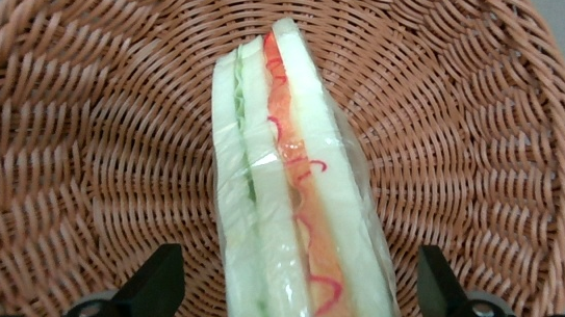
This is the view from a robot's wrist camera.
(1) How far must you still advance to be level with the basket at (486,77)? Tell me briefly.
Solution: 53 millimetres from the fingertips.
(2) Could you estimate how far the sandwich at (294,221) is from the camera? Tell me briefly.
Solution: Approximately 127 millimetres.
(3) is the basket at (486,77) left of the jaws
Solution: No.
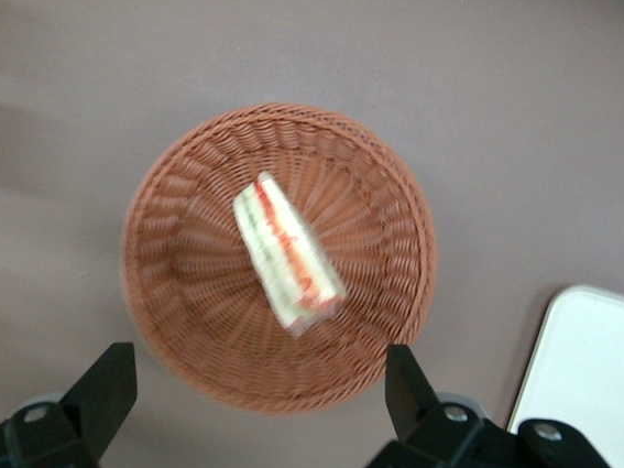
(4) How far must you still advance to be level with the round reddish-brown wicker basket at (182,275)? Tell me briefly.
Solution: 270 millimetres from the fingertips.
(5) Could you estimate how far the sandwich is from the camera? Tell me briefly.
Solution: Approximately 344 millimetres.
(6) is the round reddish-brown wicker basket left of the jaws
Solution: Yes.
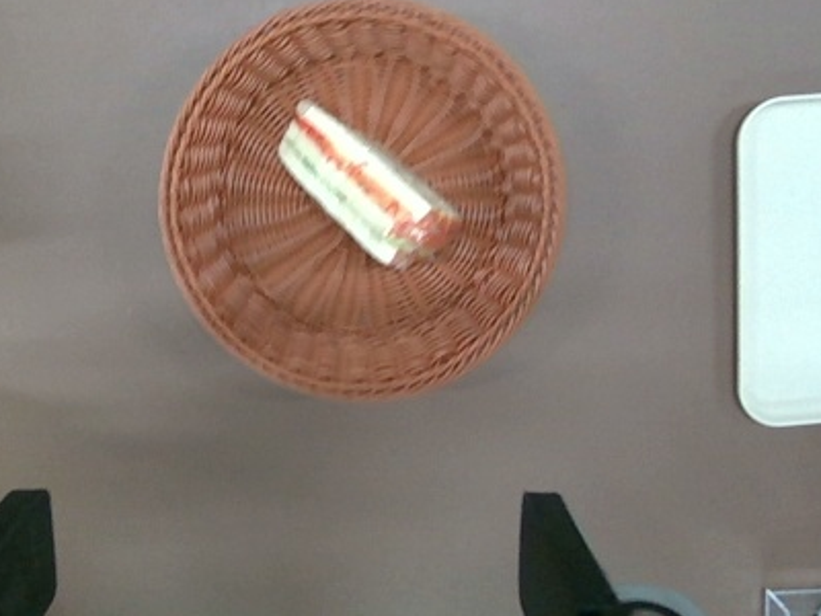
(7) How far must you still advance to be level with the sandwich? Tell me briefly.
Solution: 371 millimetres from the fingertips.
(8) is the sandwich left of the jaws
Solution: No.
